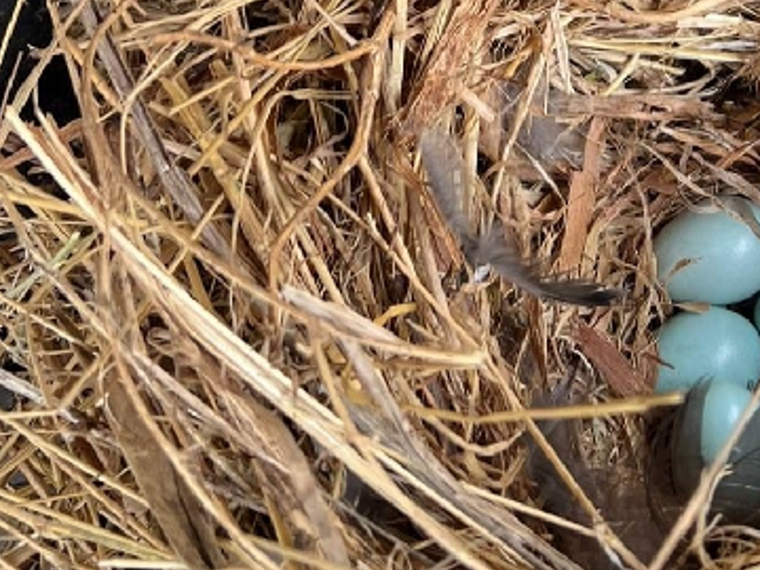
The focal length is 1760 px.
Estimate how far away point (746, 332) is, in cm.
37.9
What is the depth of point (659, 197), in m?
0.390
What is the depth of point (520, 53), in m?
0.353
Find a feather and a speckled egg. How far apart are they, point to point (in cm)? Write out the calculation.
Feather: pixel (495, 235), depth ≈ 33.8 cm
Speckled egg: pixel (718, 252), depth ≈ 37.6 cm
Difference across the image ≈ 4.8 cm
Depth difference = 37.6 - 33.8 = 3.8 cm
Distance = sqrt(difference across the image^2 + depth difference^2) = sqrt(4.8^2 + 3.8^2) = 6.1 cm
